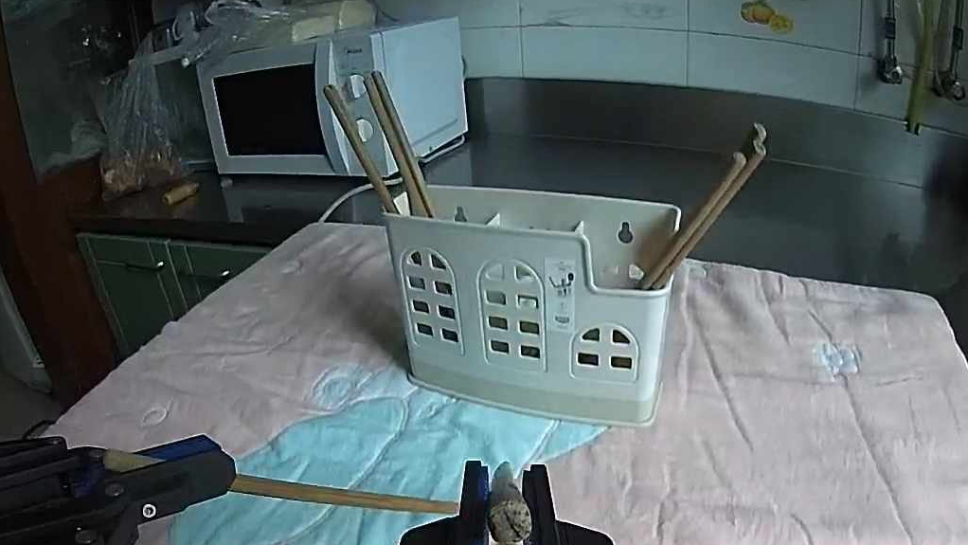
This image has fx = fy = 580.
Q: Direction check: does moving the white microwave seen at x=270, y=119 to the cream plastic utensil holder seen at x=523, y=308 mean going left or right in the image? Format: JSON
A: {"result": "right"}
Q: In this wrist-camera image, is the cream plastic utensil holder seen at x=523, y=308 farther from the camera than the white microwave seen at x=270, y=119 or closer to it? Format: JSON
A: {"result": "closer"}
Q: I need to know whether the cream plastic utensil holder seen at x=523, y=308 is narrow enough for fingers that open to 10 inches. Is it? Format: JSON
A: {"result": true}
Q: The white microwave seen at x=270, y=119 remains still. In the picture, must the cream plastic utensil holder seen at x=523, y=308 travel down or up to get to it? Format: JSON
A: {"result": "up"}
